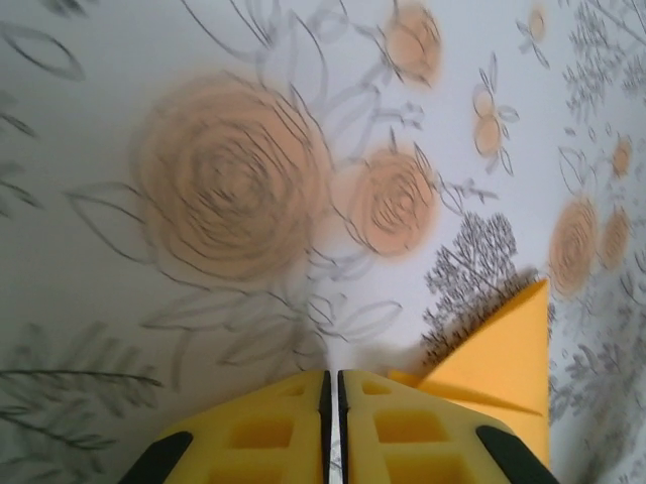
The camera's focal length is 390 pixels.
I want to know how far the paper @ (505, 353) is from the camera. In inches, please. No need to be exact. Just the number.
5

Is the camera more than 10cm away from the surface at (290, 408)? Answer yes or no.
no

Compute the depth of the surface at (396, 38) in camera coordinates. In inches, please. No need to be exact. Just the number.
4

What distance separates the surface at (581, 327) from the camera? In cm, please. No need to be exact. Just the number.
18

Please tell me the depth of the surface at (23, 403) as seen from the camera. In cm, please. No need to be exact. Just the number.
6

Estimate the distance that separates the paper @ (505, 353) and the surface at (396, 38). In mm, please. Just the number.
105

